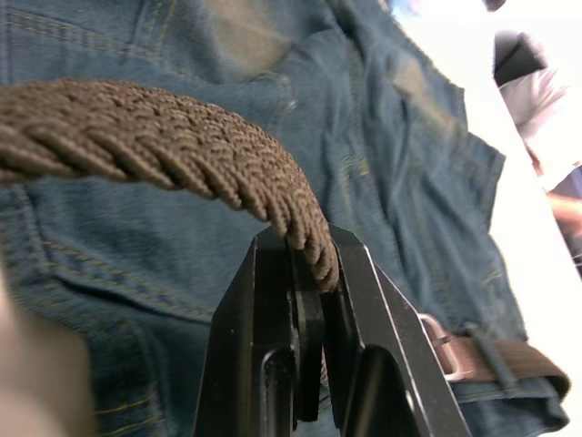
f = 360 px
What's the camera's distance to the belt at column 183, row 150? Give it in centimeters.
Approximately 5.6 centimeters.
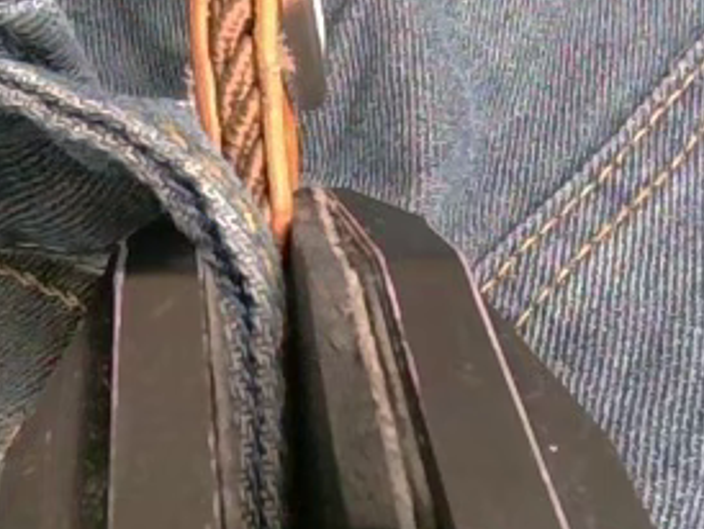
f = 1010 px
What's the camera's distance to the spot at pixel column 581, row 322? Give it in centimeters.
Approximately 13.5 centimeters.
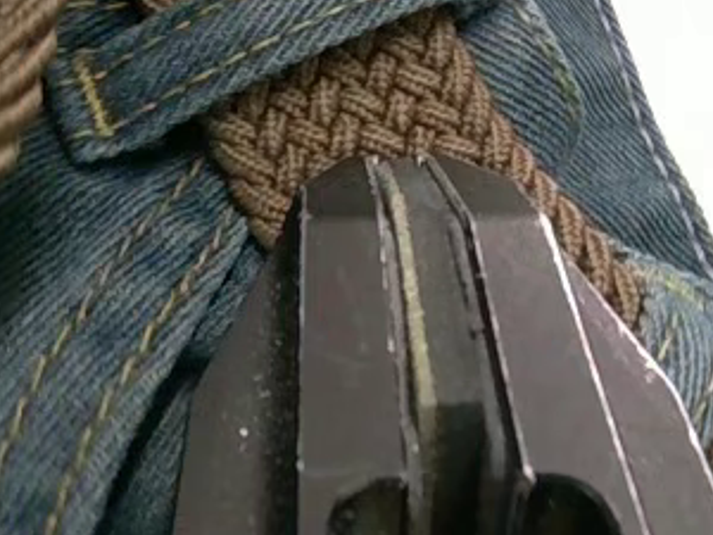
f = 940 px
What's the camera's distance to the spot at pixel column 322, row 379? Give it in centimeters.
Approximately 6.3 centimeters.
